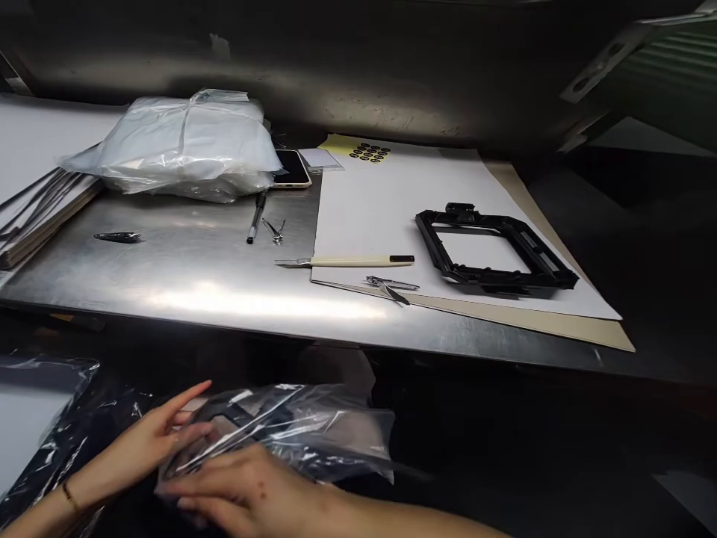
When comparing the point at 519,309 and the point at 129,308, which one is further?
the point at 519,309

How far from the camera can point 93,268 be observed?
0.176 meters

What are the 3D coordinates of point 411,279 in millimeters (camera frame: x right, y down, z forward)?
(54, 16, 309)

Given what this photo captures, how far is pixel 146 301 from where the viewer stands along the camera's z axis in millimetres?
178

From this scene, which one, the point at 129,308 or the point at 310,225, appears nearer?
the point at 129,308

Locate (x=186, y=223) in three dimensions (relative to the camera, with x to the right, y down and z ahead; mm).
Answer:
(-223, -82, 260)

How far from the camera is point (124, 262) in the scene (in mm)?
194

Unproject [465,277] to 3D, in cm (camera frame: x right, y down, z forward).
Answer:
(10.4, 1.1, 31.0)

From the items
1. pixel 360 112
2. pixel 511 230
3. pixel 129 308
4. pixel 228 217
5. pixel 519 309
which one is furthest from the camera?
pixel 360 112

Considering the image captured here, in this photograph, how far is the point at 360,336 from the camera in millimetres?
245

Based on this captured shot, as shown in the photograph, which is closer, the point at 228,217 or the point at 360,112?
the point at 228,217

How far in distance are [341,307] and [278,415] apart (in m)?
0.167

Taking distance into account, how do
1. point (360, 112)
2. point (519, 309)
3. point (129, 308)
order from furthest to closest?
point (360, 112) > point (519, 309) > point (129, 308)

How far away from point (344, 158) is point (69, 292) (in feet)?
1.700

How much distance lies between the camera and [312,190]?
14.96 inches

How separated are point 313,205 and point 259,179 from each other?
0.093 metres

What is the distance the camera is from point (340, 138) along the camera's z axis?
1.702ft

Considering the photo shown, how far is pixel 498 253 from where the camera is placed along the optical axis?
1.268 ft

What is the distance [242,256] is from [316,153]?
354 millimetres

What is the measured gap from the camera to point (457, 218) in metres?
0.389

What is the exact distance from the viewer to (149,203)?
263 millimetres

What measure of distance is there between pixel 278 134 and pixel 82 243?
0.454 metres

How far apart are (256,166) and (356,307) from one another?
26.6cm
